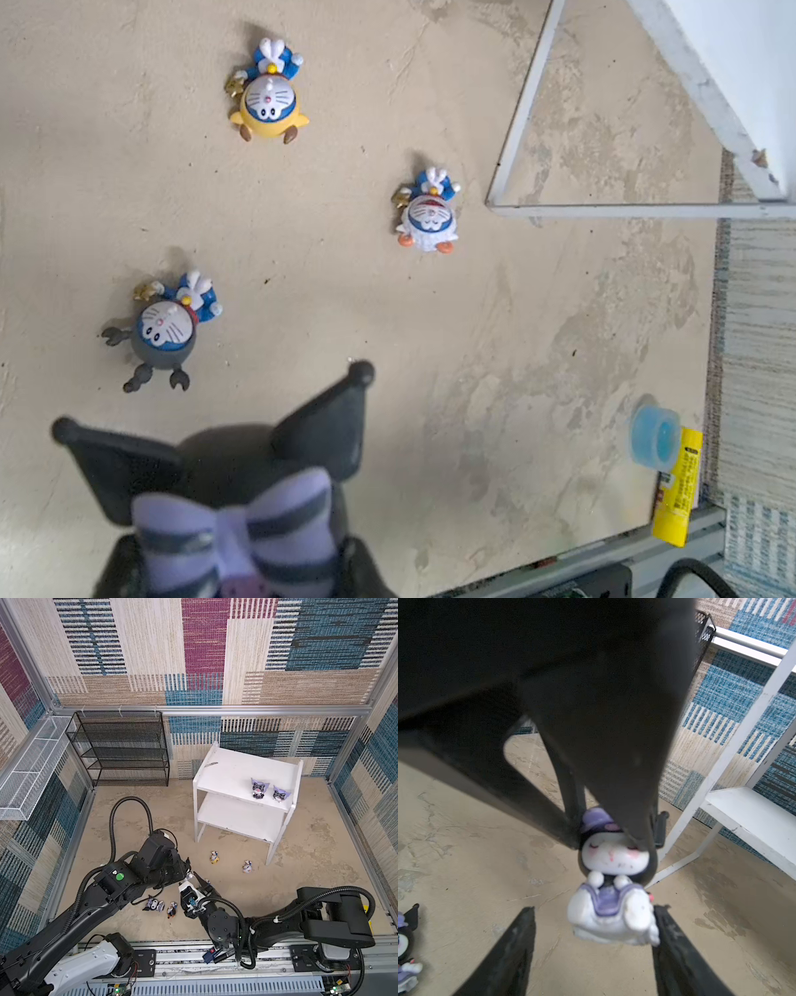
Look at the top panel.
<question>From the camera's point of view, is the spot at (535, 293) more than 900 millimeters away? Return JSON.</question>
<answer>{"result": false}</answer>
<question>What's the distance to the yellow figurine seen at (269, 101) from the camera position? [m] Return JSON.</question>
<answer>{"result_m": 0.27}</answer>
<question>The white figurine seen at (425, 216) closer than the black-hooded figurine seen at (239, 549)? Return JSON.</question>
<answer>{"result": false}</answer>
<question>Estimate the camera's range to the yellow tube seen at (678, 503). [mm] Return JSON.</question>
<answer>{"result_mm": 626}</answer>
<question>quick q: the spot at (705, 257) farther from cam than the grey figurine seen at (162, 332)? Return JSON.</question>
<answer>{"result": true}</answer>
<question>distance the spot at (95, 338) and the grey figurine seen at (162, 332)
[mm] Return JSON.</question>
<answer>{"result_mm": 34}</answer>
